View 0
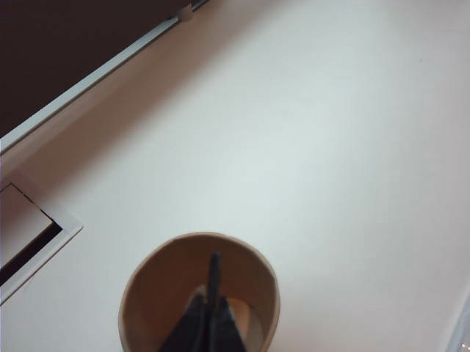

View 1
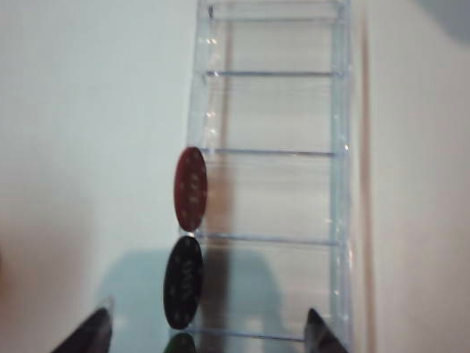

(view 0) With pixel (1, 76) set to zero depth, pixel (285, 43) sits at 11.1 centimeters.
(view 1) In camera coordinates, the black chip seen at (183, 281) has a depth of 17.3 centimeters.
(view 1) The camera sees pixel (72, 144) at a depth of 22.2 centimeters.
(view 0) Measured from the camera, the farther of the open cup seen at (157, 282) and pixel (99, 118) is pixel (99, 118).
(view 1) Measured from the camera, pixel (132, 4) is 23.5 centimeters away.
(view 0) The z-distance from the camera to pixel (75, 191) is 32.1 centimeters.
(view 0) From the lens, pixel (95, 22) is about 36.5 centimeters away.
